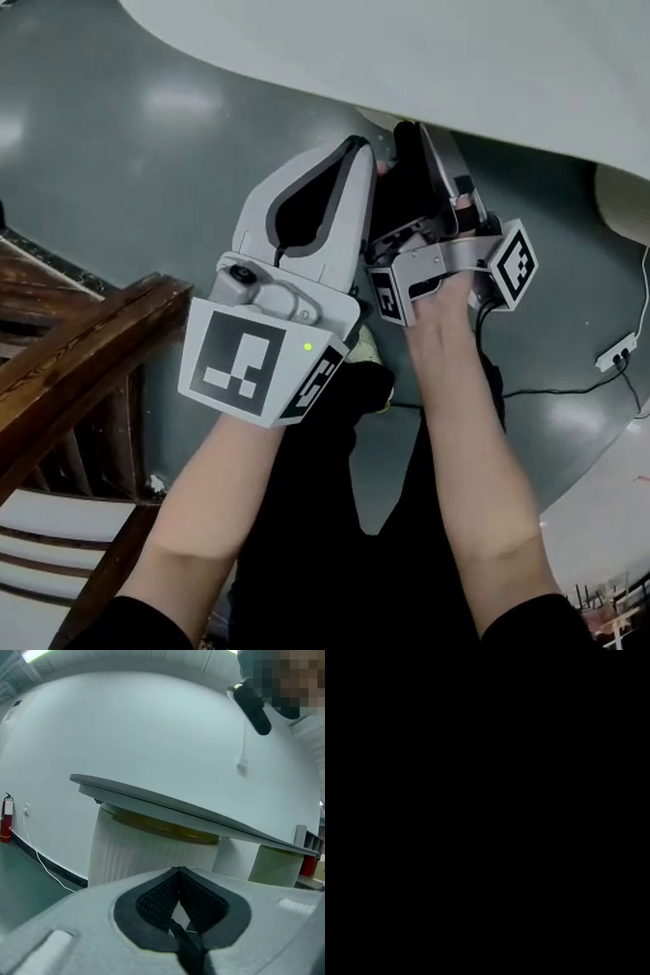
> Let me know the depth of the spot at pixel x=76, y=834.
75.8 cm
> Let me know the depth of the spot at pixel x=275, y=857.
37.8 cm
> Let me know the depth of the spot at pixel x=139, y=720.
79.2 cm
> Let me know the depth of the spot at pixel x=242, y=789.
79.9 cm
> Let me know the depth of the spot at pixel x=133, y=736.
78.7 cm
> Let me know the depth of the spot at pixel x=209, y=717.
81.0 cm
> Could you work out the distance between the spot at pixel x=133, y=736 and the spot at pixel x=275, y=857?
121.2 cm
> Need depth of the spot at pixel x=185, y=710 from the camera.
80.6 cm
